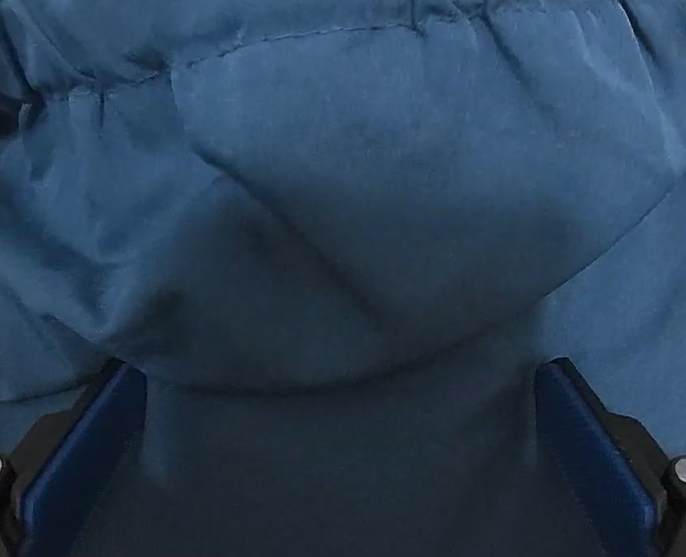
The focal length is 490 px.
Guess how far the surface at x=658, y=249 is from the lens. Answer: about 125 millimeters
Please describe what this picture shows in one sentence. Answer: A close view of wrinkled blue fabric with a gathered, stitched seam along the top, seen between two open gripper fingers with blue pads at the lower corners.
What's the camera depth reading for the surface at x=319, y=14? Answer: about 94 millimeters
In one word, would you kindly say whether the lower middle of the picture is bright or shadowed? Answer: Shadowed
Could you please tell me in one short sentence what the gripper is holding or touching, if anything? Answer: The gripper's jaws are open and don't appear to be holding anything, though they are at or very near the fabric.
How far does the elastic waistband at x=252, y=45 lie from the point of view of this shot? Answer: about 97 millimeters
